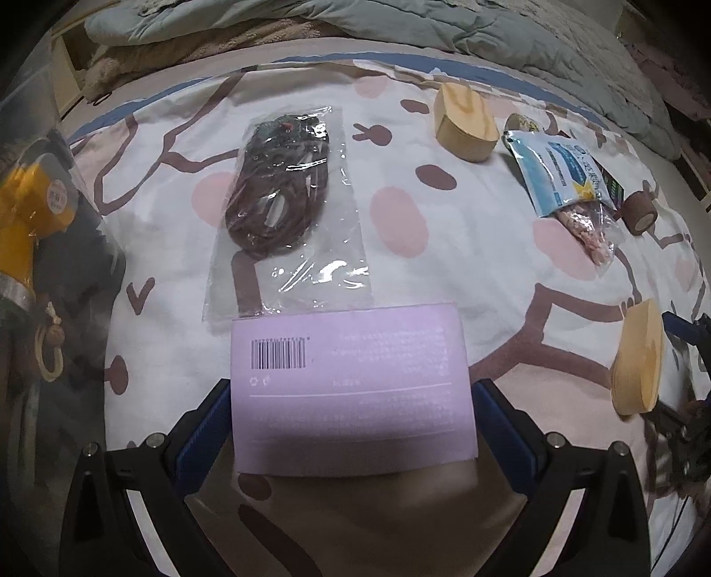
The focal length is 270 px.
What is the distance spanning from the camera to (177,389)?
10.0 centimetres

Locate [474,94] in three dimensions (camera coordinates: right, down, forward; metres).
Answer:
(0.104, -0.179, 0.162)

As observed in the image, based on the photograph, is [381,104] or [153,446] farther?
[381,104]

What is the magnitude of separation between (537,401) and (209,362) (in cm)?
14.9

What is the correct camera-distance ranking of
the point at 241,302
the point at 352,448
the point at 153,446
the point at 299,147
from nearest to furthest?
the point at 153,446
the point at 352,448
the point at 241,302
the point at 299,147

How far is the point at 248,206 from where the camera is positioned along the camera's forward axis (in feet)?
0.438

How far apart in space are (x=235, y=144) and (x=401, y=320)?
0.162 metres

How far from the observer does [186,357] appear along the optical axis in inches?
4.16

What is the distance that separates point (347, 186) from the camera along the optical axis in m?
0.140

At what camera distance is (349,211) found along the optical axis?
0.133 metres

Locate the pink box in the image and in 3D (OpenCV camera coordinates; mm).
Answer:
(353, 391), at (1, 33, 100)

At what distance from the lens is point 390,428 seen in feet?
0.307

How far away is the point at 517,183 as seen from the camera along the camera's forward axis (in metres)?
0.153

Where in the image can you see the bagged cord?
(280,187)

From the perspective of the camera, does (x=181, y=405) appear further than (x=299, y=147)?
No

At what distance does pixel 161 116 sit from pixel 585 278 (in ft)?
1.165

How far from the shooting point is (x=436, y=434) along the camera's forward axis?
0.092m

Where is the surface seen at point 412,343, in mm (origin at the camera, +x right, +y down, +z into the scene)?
(24, 16, 107)

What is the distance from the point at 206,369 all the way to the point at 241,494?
56mm
